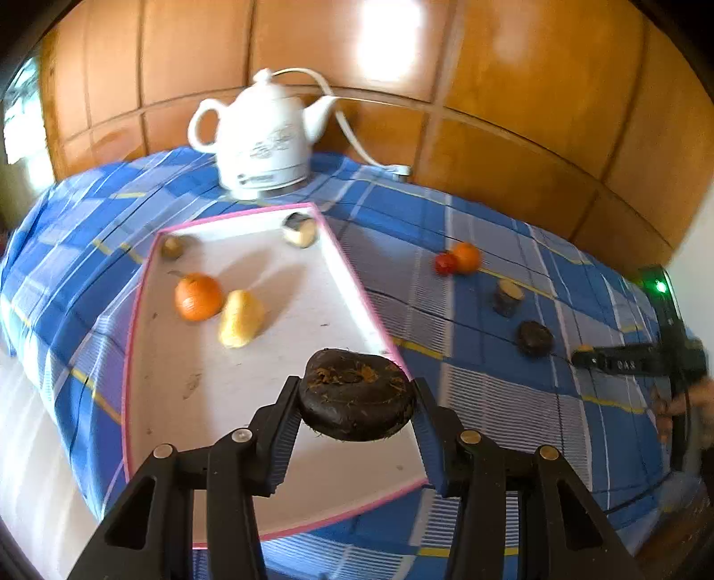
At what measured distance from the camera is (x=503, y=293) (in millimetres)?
264

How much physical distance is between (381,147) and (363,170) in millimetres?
60

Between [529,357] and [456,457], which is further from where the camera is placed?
[529,357]

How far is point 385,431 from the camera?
0.316ft

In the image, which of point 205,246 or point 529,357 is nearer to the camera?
point 529,357

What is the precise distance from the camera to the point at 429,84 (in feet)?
1.136

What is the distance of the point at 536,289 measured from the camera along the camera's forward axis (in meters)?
0.321

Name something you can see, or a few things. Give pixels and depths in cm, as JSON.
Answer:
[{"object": "dark brown flat fruit", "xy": [356, 394], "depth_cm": 10.1}, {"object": "yellow fruit", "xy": [241, 318], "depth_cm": 18.6}, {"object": "white kettle", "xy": [263, 138], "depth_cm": 30.1}, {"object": "small brown fruit", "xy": [172, 246], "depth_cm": 24.5}]

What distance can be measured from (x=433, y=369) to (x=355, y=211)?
241 mm

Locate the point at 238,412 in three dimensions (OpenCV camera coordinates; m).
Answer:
(-0.079, 0.069, 0.165)

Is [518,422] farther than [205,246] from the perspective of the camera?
No

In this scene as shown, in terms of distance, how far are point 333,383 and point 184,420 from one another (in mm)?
129

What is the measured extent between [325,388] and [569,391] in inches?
10.54

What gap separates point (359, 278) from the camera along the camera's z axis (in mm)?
271

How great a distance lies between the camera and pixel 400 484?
14.8cm

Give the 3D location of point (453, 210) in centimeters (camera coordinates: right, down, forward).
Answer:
(16.6, -16.9, 42.1)

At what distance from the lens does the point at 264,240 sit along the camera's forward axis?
28.9cm

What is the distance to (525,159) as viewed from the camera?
0.392 m
